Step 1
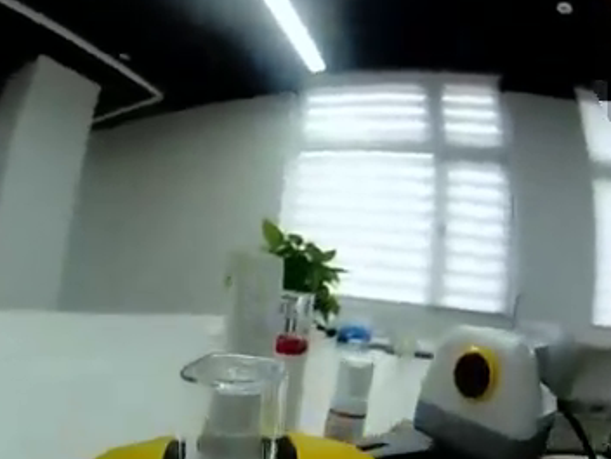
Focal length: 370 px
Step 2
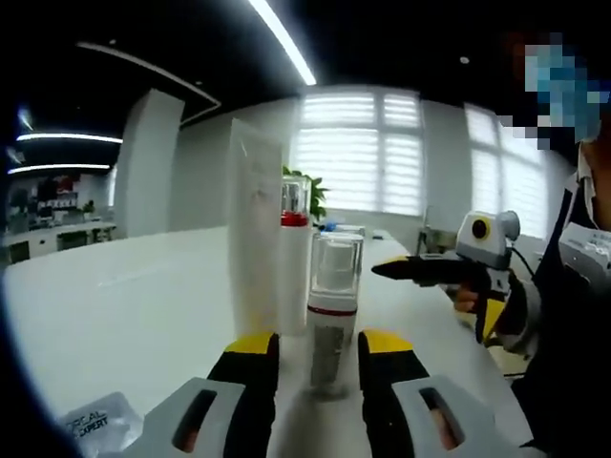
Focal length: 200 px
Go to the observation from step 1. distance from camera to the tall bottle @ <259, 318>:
21cm
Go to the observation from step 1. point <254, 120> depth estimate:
312cm
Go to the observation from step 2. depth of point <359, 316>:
27cm
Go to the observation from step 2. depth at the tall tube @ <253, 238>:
12cm
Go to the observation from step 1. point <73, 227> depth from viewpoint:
351cm
